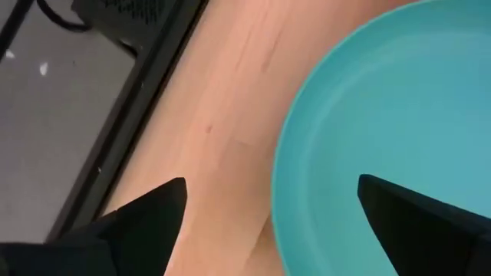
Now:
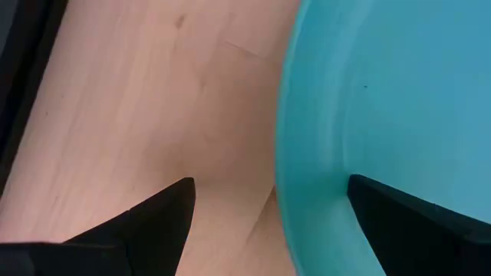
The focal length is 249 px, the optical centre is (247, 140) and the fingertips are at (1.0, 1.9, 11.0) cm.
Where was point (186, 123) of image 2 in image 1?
[208, 186]
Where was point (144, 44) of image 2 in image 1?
[189, 141]
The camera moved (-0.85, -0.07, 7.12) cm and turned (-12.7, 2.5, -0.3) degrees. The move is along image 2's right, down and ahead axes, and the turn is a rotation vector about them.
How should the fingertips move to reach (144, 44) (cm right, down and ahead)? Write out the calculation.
Same point in image 1: (189, 141)
Lens distortion: small
Without the rotation = (189, 141) rotated by (12.7, -2.5, 0.3) degrees = (176, 84)
Disparity in y = 84 − 44 = 40 px
Pixels from centre = 84 − 140 = -56 px
Depth = (focal length × move down − pixels from centre × move ahead) / disparity = (249 × (-0.07) − (-56) × 7.12) / 40 = (-17.43 − (-398.72)) / 40 = 381.29 / 40 = 9.5 cm
Right of the camera = (x − centre x) × depth / focal length = (144 − 247) × 9.5 / 249 = -3.9 cm
Down from the camera = (y − centre y) × depth / focal length = (44 − 140) × 9.5 / 249 = -3.7 cm
Offset = (right, down, depth) − fingertips = (-3.9, -3.7, 9.5) − (1.0, 1.9, 11.0) = (-4.9, -5.6, -1.5) cm
Between the fingers? no
